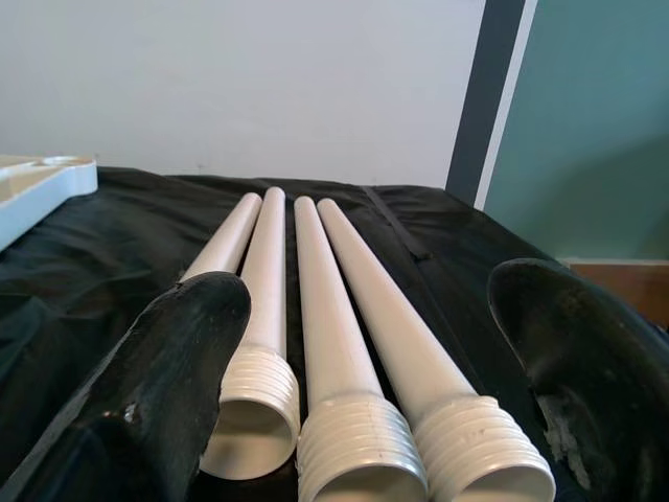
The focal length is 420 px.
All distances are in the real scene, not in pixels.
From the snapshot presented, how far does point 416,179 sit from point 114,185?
497 millimetres

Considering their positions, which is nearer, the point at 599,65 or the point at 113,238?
the point at 113,238

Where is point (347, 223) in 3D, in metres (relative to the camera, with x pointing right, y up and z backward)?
(0.013, 0.021, -0.394)

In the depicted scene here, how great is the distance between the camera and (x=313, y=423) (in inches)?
5.68

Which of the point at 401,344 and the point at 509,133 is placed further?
the point at 509,133

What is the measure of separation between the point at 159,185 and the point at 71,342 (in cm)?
38.2

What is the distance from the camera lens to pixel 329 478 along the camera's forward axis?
12.2 cm

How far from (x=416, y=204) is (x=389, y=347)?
439 millimetres

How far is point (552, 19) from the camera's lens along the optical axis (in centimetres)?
74.3

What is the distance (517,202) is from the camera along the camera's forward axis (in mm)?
863

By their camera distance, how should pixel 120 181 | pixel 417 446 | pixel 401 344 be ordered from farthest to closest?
pixel 120 181, pixel 401 344, pixel 417 446

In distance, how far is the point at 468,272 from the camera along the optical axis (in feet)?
1.21

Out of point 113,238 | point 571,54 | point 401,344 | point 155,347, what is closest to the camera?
point 155,347

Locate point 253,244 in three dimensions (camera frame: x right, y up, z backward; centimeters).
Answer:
(-6.1, 0.1, -32.2)

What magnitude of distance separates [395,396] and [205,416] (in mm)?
116

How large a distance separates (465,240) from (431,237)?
0.128 feet

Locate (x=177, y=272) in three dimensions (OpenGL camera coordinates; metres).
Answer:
(-0.116, -0.020, -0.311)

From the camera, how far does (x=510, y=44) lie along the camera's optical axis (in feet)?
2.41

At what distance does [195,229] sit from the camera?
412 millimetres

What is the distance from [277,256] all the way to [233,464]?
0.521 ft

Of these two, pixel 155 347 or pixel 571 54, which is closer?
pixel 155 347

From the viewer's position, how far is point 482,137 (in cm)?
78.4

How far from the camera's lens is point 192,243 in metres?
0.37
